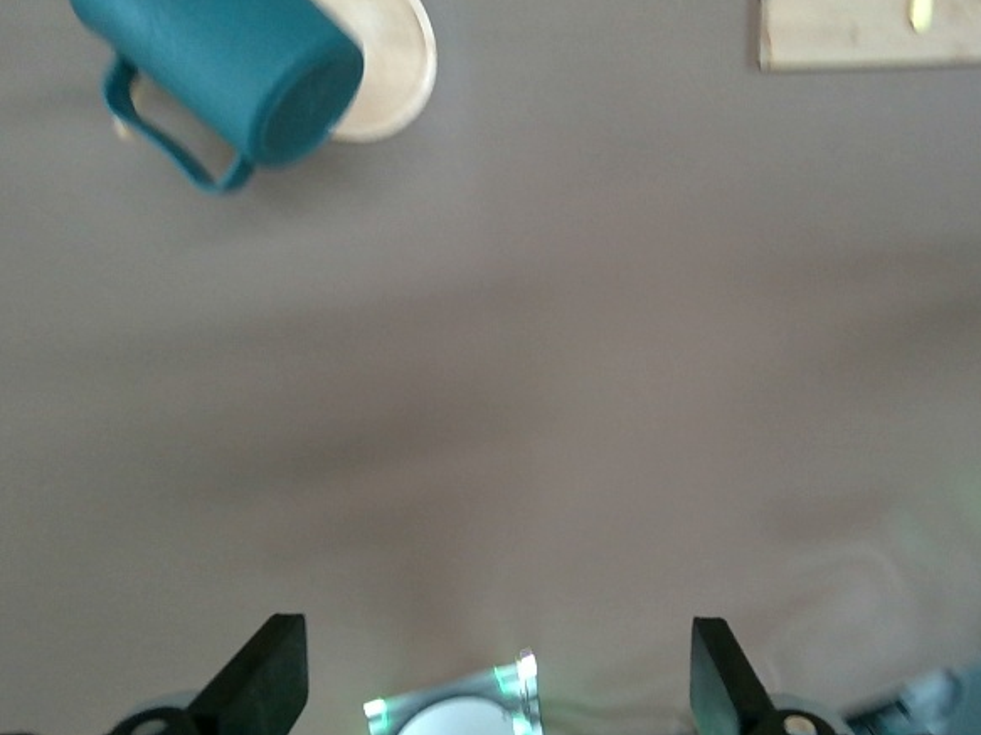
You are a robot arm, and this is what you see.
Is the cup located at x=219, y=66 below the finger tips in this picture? no
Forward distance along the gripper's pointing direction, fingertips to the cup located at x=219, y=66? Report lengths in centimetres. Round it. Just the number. 13
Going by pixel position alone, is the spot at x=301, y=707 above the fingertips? no
